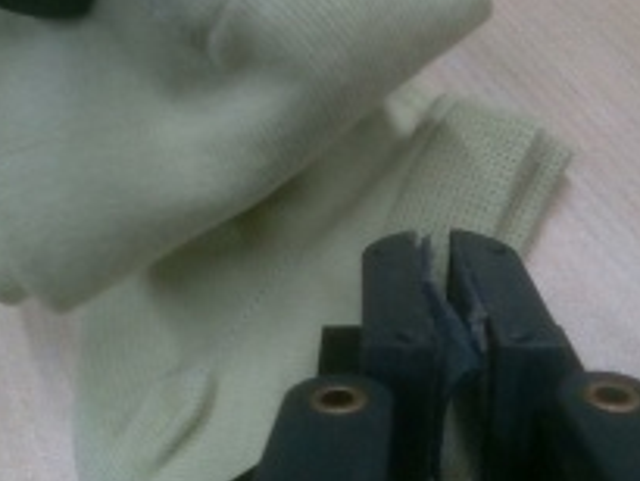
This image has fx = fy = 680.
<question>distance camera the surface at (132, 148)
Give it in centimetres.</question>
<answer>9.9 cm</answer>
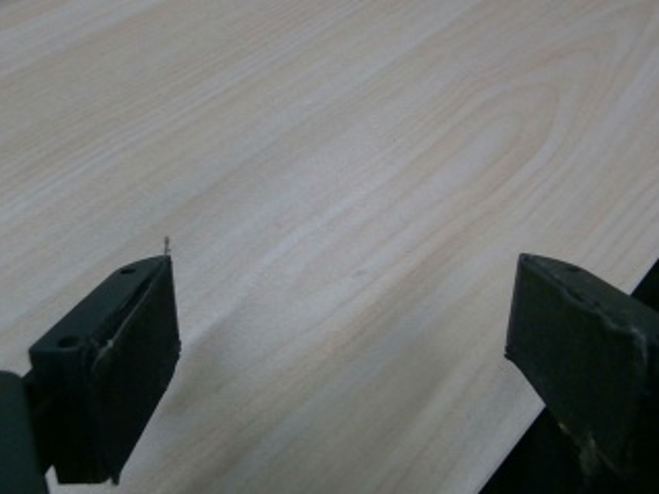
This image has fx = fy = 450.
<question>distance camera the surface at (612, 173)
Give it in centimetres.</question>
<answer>15.1 cm</answer>
